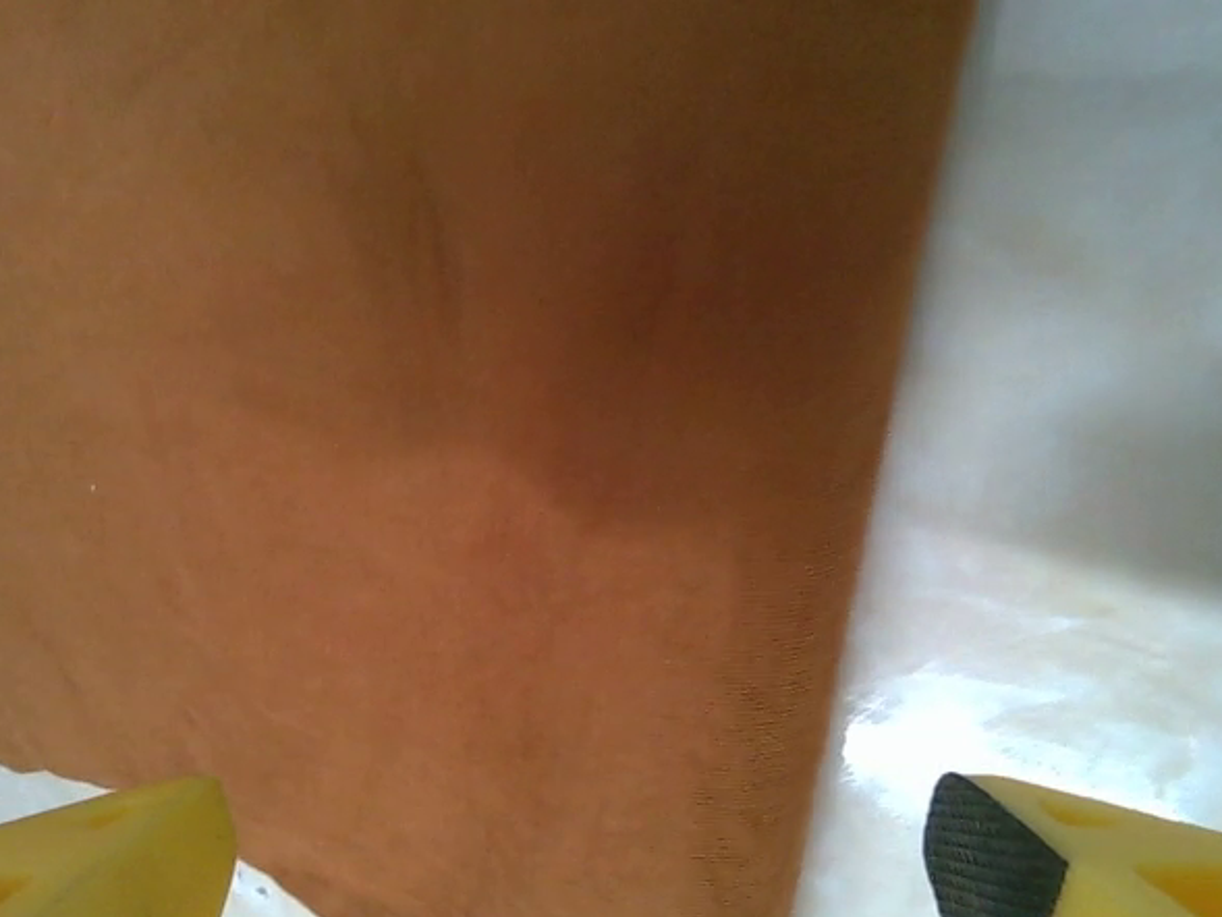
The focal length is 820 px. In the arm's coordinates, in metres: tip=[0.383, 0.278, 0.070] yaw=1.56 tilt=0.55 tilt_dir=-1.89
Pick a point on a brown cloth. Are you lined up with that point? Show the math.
Brown cloth: at (407, 364)
Going straight down, the gripper lands at: (748, 631)
Gap right in the image ~ -0.069 m
Gap up in the image ~ 0.041 m
Image right, in the arm's axes = (cos(yaw), sin(yaw)) = (cos(1.56), sin(1.56)) = (0.011, 1.000)
Image up, in the arm's axes = (-sin(yaw), cos(yaw)) = (-1.000, 0.011)
Move = gap right * image right + gap up * image up = -0.069 * (0.011, 1.000) + 0.041 * (-1.000, 0.011) = (-0.042, -0.069) m
Target = tip + move = (0.383, 0.278) + (-0.042, -0.069) = (0.341, 0.209) m
Distance to move = sqrt((-0.042)**2 + (-0.069)**2) = 0.081 m
Lined up (within 0.02 m)? 0.081 >= 0.02, so no
